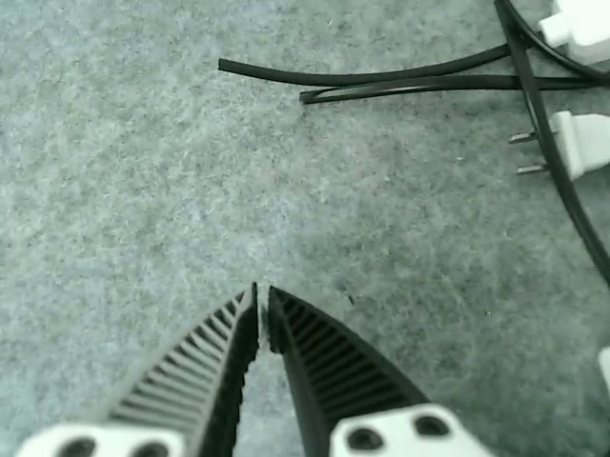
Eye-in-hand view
The camera is separated from the loose two-prong plug near (576, 142) by 15 centimetres.
The spot at pixel (463, 30) and the spot at pixel (460, 408) differ in depth, and the closer of them is the spot at pixel (460, 408).
As far as I can tell, the spot at pixel (548, 137) is 15 centimetres from the camera.
Relative to the camera, the spot at pixel (501, 206) sits at a depth of 16 centimetres.
The spot at pixel (42, 59) is at a depth of 22 centimetres.
The z-distance from the camera to the spot at pixel (606, 183) is 16 centimetres.
The camera sees the spot at pixel (65, 24) at a depth of 22 centimetres.
The estimated distance from the spot at pixel (548, 137) to the loose two-prong plug near (576, 142) is 1 centimetre.
